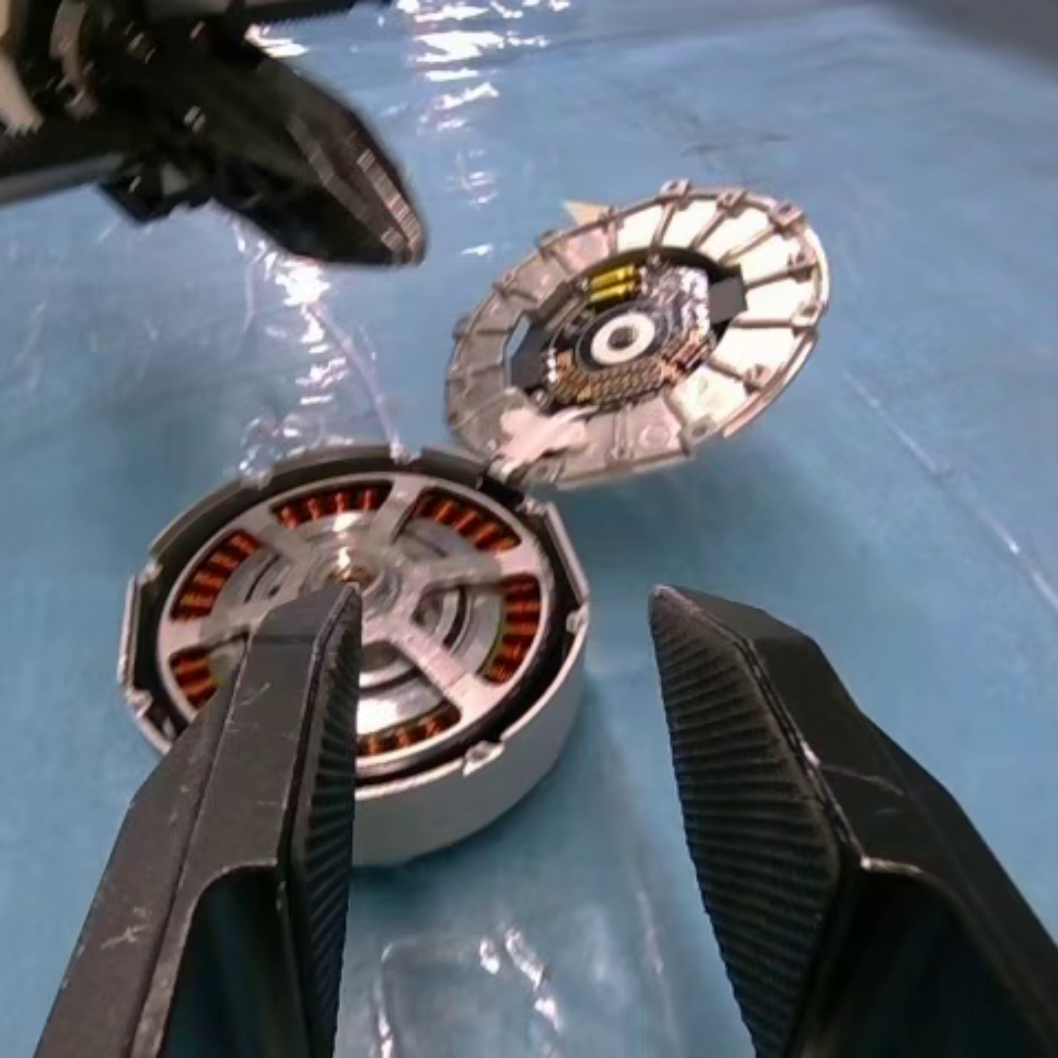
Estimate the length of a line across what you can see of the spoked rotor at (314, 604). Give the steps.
Real span: about 9.5 cm
Endpoints: (171, 523), (563, 744)
Span in pixels = sqrt((563 - 171)^2 + (744 - 523)^2) = 450 px
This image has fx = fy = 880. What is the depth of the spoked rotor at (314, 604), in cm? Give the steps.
Distance from the camera = focal length * real span / span in pixels = 880 * 9.5 / 450 = 18.6 cm
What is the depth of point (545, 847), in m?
0.169
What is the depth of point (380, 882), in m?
0.167
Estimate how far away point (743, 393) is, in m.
0.178
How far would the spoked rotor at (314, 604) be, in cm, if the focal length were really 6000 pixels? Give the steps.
Distance from the camera = focal length * real span / span in pixels = 6000 * 9.5 / 450 = 126.7 cm
